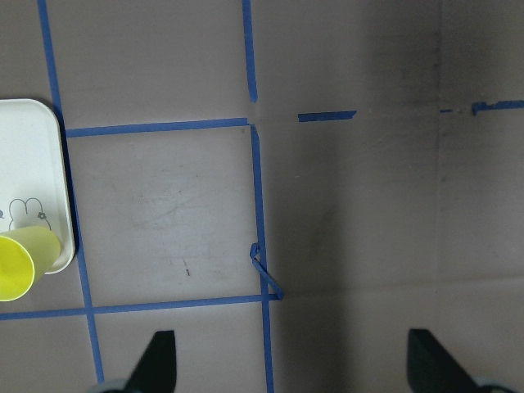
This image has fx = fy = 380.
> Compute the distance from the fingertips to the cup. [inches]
~14.8 inches
